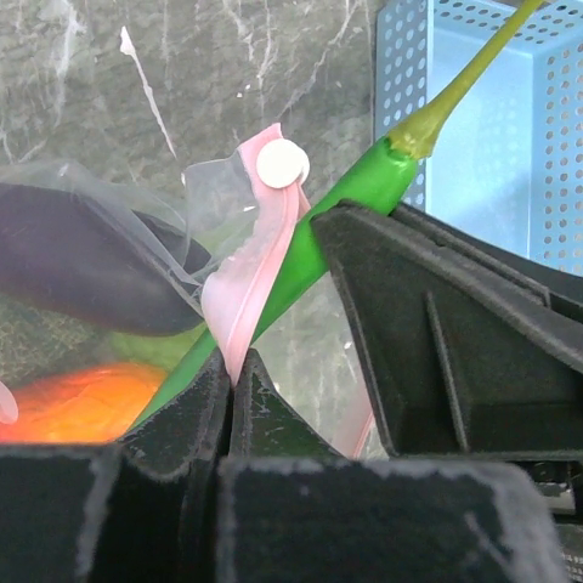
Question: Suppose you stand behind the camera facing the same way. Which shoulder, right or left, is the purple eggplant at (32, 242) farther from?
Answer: right

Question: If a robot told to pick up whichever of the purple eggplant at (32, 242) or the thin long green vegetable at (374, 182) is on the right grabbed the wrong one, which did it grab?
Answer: the purple eggplant

